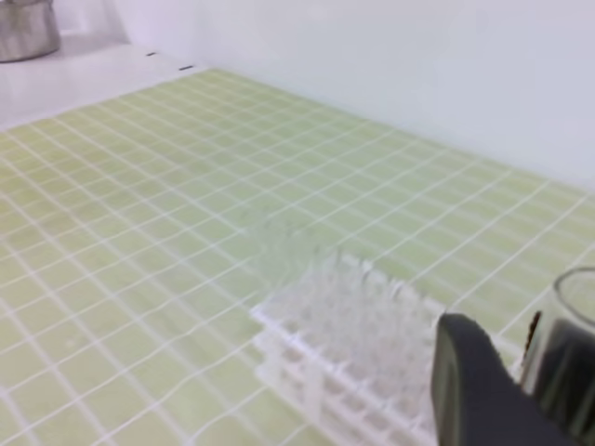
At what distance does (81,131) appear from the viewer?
921 mm

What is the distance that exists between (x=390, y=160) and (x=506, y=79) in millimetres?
176

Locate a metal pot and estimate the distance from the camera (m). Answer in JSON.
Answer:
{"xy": [27, 27], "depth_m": 1.347}

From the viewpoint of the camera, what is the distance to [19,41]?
4.433ft

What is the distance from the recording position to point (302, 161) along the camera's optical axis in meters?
0.800

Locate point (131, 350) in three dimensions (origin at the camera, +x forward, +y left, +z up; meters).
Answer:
(0.489, 0.134, -0.096)

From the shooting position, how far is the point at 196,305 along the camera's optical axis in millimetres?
539

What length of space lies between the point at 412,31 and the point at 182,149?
1.217 ft

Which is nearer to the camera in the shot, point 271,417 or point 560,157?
point 271,417

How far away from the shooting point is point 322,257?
0.600m

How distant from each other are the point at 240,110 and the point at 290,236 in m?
0.418

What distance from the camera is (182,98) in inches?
40.97

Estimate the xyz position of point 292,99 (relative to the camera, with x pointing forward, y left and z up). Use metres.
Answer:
(1.018, -0.009, 0.251)

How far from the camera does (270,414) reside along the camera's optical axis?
1.404 feet

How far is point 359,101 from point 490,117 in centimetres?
23.6

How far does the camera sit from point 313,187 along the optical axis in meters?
0.734

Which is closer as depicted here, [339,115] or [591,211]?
[591,211]

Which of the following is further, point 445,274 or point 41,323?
point 445,274
